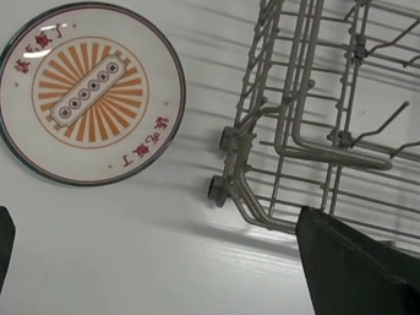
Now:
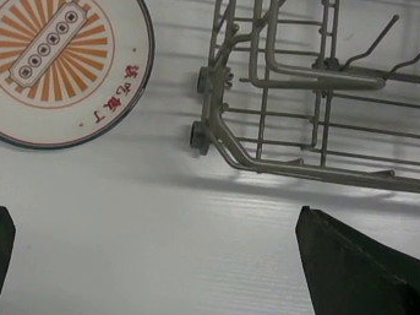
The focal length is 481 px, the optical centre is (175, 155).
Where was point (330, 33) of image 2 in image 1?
[345, 109]
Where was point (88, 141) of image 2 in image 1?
[115, 182]
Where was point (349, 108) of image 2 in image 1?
[357, 179]
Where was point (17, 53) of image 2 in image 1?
[60, 94]
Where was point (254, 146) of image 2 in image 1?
[267, 204]
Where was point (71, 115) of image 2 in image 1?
[102, 157]
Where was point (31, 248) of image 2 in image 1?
[49, 276]
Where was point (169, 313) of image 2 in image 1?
out of view
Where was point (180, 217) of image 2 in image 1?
[191, 263]
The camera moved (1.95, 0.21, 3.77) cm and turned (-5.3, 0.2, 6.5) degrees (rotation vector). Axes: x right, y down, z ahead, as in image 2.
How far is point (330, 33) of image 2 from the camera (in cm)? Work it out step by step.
In image 1: (345, 109)
Lens distortion: small
Without the rotation = (345, 109) rotated by (5.3, -0.2, -6.5) degrees = (337, 44)
Parallax in y = 44 − 33 = 11 px
Pixels from centre = 44 − 155 = -111 px
Depth = (focal length × move down − pixels from centre × move ahead) / parallax = (481 × 0.21 − (-111) × 3.77) / 11 = (101.01 − (-418.47)) / 11 = 519.48 / 11 = 47.2 cm
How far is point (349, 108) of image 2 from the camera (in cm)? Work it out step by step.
In image 1: (357, 179)
Lens distortion: small
Without the rotation = (357, 179) rotated by (5.3, -0.2, -6.5) degrees = (354, 114)
Parallax in y = 114 − 108 = 6 px, too small to triangulate
Depth by eye ≈ 47.6 cm
